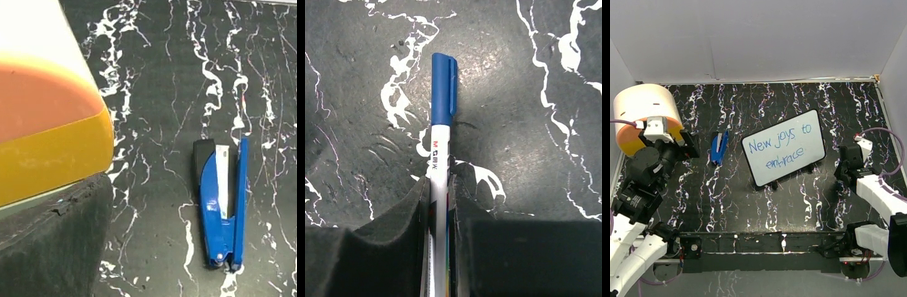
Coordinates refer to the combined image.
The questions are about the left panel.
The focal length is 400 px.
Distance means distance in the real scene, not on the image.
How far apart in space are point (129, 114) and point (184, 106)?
71 millimetres

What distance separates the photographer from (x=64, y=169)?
328mm

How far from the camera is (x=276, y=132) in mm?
496

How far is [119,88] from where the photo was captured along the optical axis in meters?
0.529

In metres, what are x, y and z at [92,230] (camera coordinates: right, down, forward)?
(-0.017, 0.026, 0.134)

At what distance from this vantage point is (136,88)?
529mm

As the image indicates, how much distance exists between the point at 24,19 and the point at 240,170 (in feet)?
0.864

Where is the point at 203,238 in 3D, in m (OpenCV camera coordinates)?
(0.060, 0.096, 0.422)

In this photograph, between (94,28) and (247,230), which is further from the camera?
(94,28)

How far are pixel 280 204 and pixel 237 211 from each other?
7.1 centimetres

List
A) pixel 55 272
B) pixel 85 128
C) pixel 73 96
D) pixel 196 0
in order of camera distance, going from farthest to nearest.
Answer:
pixel 196 0
pixel 85 128
pixel 73 96
pixel 55 272

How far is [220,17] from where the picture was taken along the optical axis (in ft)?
2.002

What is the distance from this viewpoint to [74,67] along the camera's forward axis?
0.269 metres

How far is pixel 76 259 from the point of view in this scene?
122 millimetres

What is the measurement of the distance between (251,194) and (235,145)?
0.069 metres

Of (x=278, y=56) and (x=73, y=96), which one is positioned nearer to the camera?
(x=73, y=96)

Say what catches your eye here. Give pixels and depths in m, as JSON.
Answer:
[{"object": "blue stapler", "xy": [222, 202], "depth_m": 0.417}]

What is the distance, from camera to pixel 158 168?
46.7 centimetres
